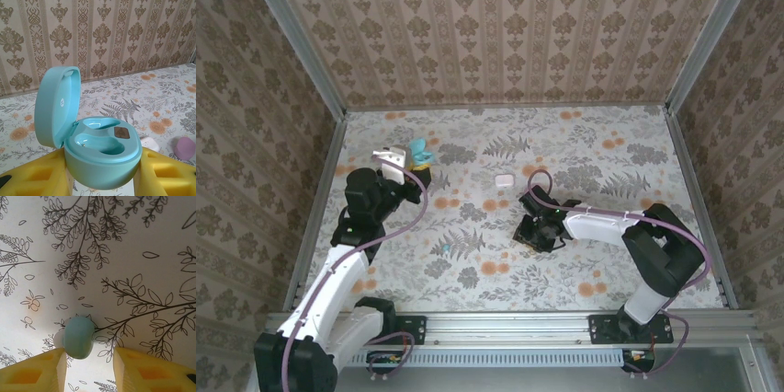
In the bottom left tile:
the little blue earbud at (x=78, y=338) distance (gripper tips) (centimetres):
1.6
